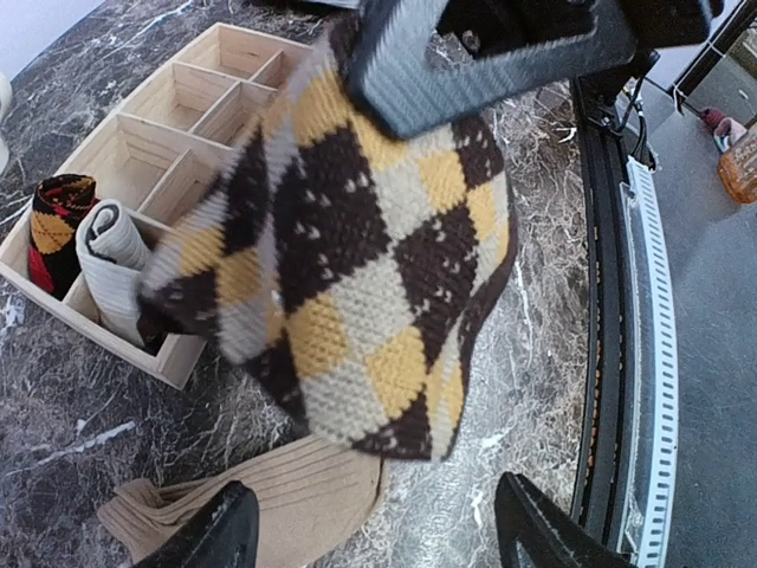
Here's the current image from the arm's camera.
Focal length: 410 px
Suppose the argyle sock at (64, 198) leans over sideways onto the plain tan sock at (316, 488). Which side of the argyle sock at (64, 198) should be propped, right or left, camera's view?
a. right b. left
a
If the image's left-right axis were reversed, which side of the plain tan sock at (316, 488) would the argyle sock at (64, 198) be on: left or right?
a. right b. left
a
